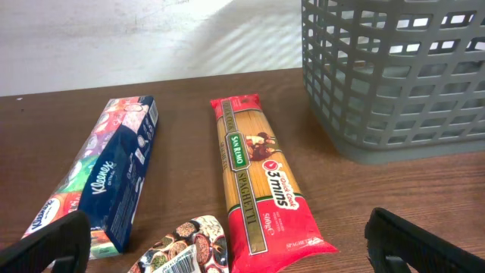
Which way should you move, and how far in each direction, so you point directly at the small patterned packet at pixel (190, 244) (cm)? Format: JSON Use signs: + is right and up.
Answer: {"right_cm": -3.8, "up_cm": -7.8}
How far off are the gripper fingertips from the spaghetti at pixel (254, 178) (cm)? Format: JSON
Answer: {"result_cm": 19.5}
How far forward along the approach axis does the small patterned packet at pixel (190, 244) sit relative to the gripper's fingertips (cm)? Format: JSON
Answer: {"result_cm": 5.7}
